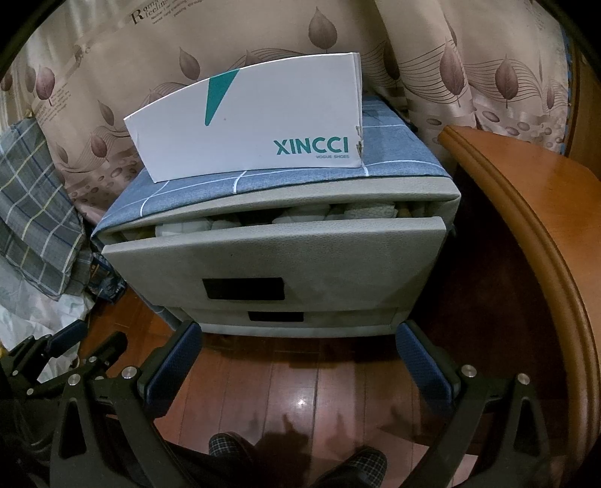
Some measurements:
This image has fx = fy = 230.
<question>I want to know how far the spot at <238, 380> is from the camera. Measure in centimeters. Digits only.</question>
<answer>52.2</answer>
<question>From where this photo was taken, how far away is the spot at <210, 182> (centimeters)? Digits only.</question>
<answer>24.0</answer>
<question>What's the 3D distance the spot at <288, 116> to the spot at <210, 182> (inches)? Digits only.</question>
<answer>4.5</answer>
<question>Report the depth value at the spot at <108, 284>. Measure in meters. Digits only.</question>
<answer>0.703</answer>
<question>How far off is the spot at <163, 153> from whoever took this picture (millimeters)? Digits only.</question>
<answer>226</answer>
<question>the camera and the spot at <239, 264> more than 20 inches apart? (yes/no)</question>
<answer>No.</answer>
